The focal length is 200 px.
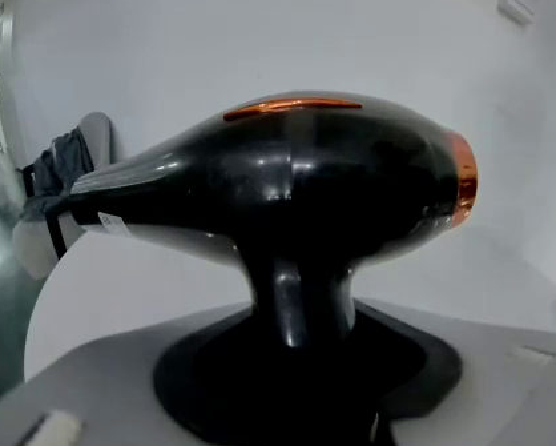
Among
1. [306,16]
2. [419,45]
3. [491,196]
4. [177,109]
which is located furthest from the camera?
[177,109]

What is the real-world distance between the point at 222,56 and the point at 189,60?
107 mm

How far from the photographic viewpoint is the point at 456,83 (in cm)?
25.8

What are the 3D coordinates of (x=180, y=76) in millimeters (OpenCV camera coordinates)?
(-286, -393, 457)

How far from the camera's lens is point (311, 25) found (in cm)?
30.2

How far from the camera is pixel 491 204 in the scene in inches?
14.06

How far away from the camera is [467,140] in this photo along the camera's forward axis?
1.021 feet

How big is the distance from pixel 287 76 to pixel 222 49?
18.5 cm

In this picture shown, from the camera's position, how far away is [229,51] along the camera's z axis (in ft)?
1.261

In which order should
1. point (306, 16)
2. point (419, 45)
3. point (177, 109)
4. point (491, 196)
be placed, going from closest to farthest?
1. point (419, 45)
2. point (306, 16)
3. point (491, 196)
4. point (177, 109)

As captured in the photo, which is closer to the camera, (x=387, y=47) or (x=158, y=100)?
(x=387, y=47)

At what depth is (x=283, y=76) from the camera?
384 mm

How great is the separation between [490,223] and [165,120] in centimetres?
102.0

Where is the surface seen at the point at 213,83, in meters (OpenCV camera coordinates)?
(-0.177, -0.351, 0.442)

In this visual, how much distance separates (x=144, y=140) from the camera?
2.037 feet

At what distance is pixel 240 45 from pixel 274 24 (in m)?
0.096

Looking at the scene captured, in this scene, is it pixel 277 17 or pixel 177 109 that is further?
pixel 177 109

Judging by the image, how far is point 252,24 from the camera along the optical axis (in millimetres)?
334

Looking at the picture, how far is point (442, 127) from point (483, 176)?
0.184 meters

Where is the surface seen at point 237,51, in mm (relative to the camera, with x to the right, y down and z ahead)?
(-111, -399, 380)

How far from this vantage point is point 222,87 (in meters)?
0.441

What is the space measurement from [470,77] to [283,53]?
0.416m
